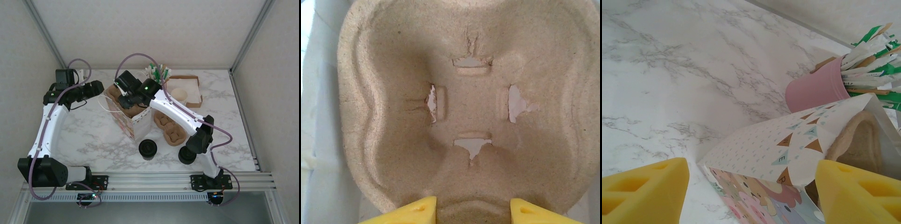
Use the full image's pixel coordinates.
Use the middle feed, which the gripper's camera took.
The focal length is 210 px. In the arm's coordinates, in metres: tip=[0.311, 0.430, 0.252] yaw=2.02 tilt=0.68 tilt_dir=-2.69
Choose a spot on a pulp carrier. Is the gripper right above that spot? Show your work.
Pulp carrier: pixel (472, 104)
Spot straight below the gripper: (473, 208)
Error right in the image: about -0.001 m
Error up in the image: about 0.051 m
Image right, in the arm's axes = (cos(yaw), sin(yaw)) = (cos(2.02), sin(2.02)) = (-0.434, 0.901)
Image up, in the arm's axes = (-sin(yaw), cos(yaw)) = (-0.901, -0.434)
Move = error right * image right + error up * image up = -0.001 * (-0.434, 0.901) + 0.051 * (-0.901, -0.434) = (-0.046, -0.023) m
Target = tip + move = (0.311, 0.430) + (-0.046, -0.023) = (0.265, 0.407) m
Distance to move = sqrt((-0.046)^2 + (-0.023)^2) = 0.051 m
Lined up (within 0.02 m)? 0.051 >= 0.02, so no
